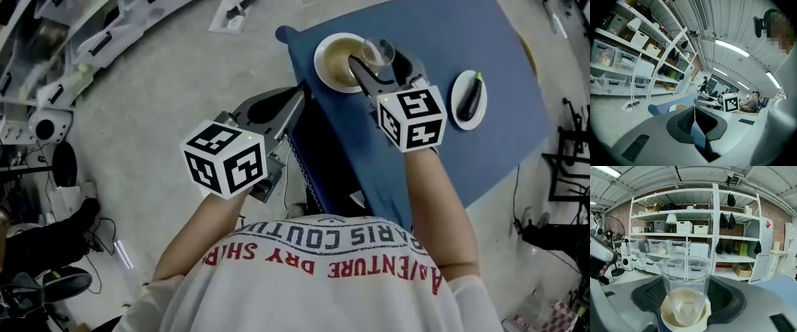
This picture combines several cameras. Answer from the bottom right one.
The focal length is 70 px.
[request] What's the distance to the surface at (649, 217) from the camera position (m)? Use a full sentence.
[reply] The surface at (649, 217) is at a depth of 1.162 metres.
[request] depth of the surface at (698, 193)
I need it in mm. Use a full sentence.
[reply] From where the picture was taken, the surface at (698, 193) is about 1009 millimetres away.
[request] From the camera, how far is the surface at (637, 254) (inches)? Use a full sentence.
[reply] Relative to the camera, the surface at (637, 254) sits at a depth of 47.0 inches.
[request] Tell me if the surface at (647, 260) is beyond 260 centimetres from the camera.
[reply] Nope
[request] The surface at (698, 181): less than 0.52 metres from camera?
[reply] Nope
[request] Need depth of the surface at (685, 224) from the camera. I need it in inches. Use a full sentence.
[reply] The surface at (685, 224) has a depth from the camera of 42.2 inches.
